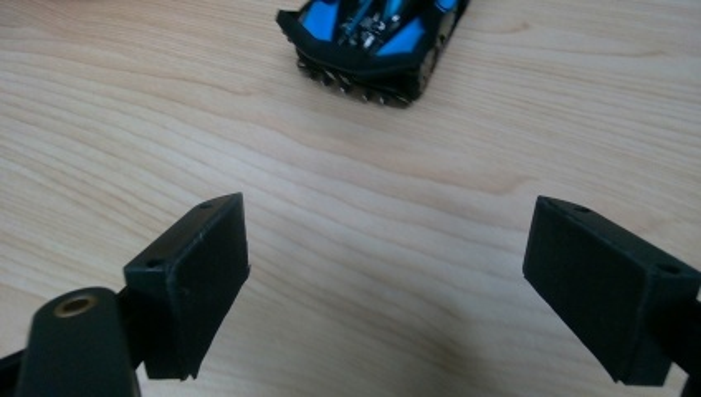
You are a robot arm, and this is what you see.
[request] Taking depth into account, what's the distance between the toy car near (372, 37) and the point at (22, 320)?
a. 0.043m b. 0.086m c. 0.174m
[reply] c. 0.174m
[request] In terms of depth, which comes first from the camera: the point at (402, 227) or the point at (149, 334)?
a. the point at (149, 334) b. the point at (402, 227)
[reply] a. the point at (149, 334)
[request] Has the toy car near (372, 37) got more than 0.4m of space between it and the camera?
a. Yes b. No
[reply] b. No
[request] Depth to the point at (419, 250), please.
a. 0.233m b. 0.137m c. 0.395m
[reply] b. 0.137m
[request] Give the 3D distance separating the point at (371, 90) and the point at (402, 227).
a. 0.068m b. 0.047m c. 0.099m
[reply] a. 0.068m
[request] what depth is the point at (17, 232) at
a. 0.228m b. 0.148m
[reply] b. 0.148m
[request] Please report the distance between the lens and the point at (371, 90).
a. 0.168m b. 0.722m c. 0.081m d. 0.348m
[reply] a. 0.168m
